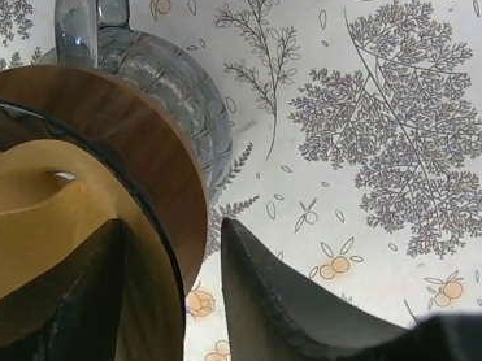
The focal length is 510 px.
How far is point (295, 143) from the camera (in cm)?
25.8
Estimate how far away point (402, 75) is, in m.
0.245
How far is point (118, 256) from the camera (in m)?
0.126
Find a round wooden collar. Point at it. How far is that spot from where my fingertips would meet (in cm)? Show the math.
Where the fingertips would meet: at (169, 233), depth ≈ 14.9 cm
Round wooden collar: at (87, 99), depth ≈ 15.0 cm
Forward = object depth - fingertip depth = 15.0 - 14.9 = 0.1 cm
Right of the fingertips ≈ -2.4 cm
Down from the fingertips ≈ -3.9 cm
Distance = √(forward² + right² + down²) = √(0.1² + (-2.4)² + (-3.9)²) = 4.6 cm
